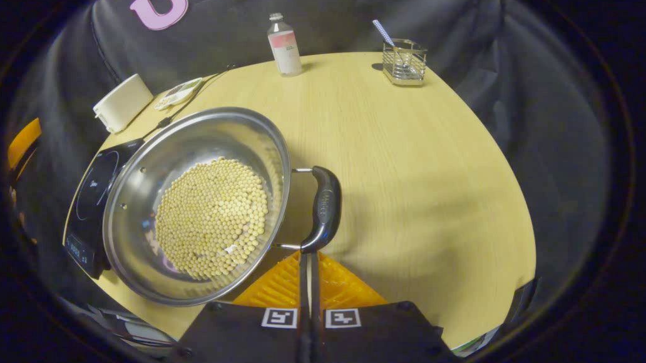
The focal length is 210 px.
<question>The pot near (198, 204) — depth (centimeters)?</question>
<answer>24.2 cm.</answer>
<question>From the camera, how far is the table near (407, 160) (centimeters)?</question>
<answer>25.2 cm.</answer>
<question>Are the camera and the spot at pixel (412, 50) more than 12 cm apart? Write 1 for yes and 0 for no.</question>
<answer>1</answer>
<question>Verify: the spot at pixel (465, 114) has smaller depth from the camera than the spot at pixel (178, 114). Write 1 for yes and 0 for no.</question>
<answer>1</answer>
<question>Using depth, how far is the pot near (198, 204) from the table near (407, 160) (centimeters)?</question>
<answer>29.6 cm.</answer>
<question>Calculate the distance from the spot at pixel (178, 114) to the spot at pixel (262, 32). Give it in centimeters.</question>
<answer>38.1 cm.</answer>
